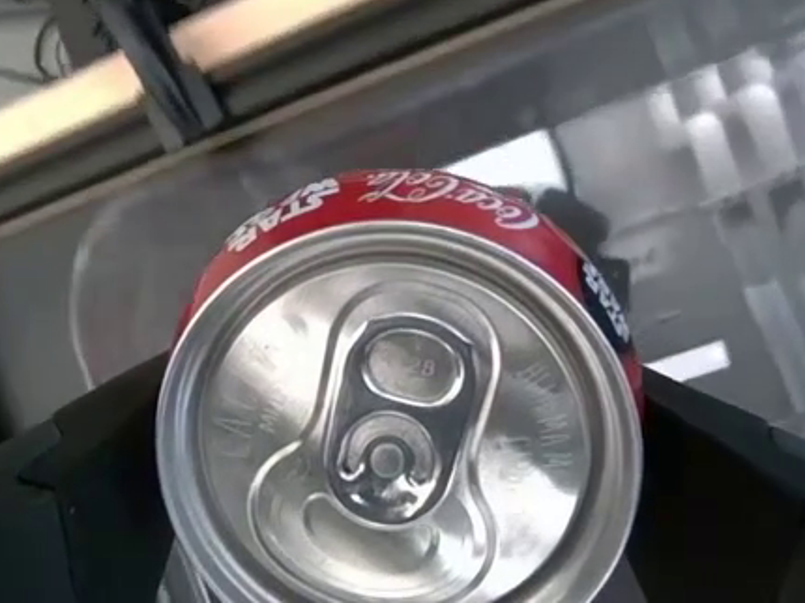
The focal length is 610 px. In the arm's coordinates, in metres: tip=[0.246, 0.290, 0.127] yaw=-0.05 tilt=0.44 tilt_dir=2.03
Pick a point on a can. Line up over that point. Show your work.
Can: pixel (399, 459)
Spot straight below the gripper: (389, 377)
Error right in the picture ≈ 0.005 m
Error up in the picture ≈ -0.006 m
Picture right, in the arm's axes = (cos(yaw), sin(yaw)) = (cos(-0.05), sin(-0.05)) = (0.999, -0.050)
Picture up, in the arm's axes = (-sin(yaw), cos(yaw)) = (0.050, 0.999)
Move = error right × picture right + error up × picture up = 0.005 × (0.999, -0.050) + (-0.006) × (0.050, 0.999) = (0.005, -0.006) m
Target = tip + move = (0.246, 0.290) + (0.005, -0.006) = (0.251, 0.284) m
Distance to move = √(0.005² + (-0.006)²) = 0.008 m
Already lined up (within 0.02 m)? 0.008 < 0.02, so yes
